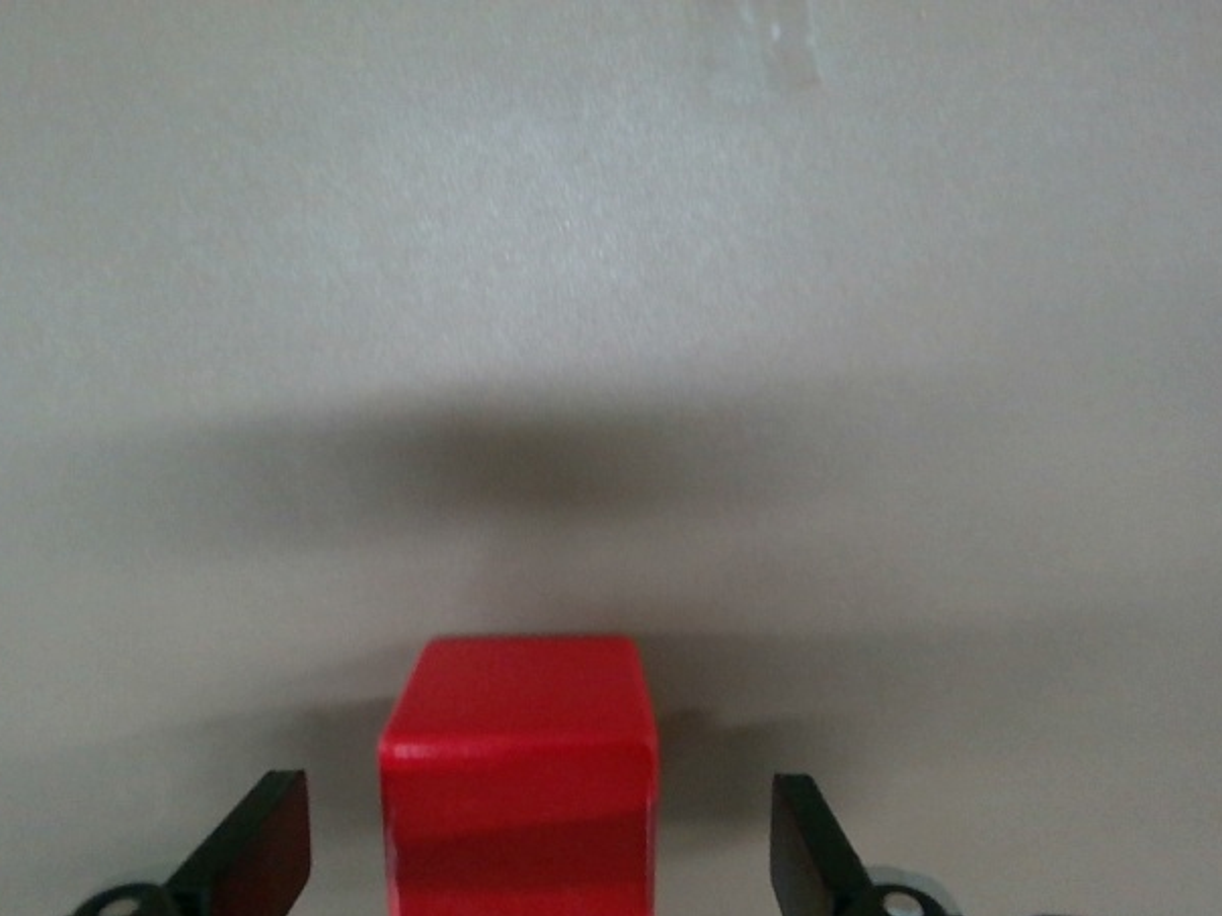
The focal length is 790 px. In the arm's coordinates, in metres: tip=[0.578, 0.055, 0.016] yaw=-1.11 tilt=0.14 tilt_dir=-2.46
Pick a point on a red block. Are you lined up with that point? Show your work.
Red block: at (521, 803)
Where the gripper would land: (542, 792)
Offset right in the image ≈ -0.003 m
Offset up in the image ≈ 0.013 m
Image right, in the arm's axes = (cos(yaw), sin(yaw)) = (cos(-1.11), sin(-1.11)) = (0.445, -0.896)
Image up, in the arm's axes = (-sin(yaw), cos(yaw)) = (0.896, 0.445)
Move = offset right * image right + offset up * image up = -0.003 * (0.445, -0.896) + 0.013 * (0.896, 0.445) = (0.010, 0.008) m
Target = tip + move = (0.578, 0.055) + (0.010, 0.008) = (0.588, 0.063) m
Distance to move = sqrt(0.010^2 + 0.008^2) = 0.013 m
Lined up (within 0.02 m)? 0.013 < 0.02, so yes
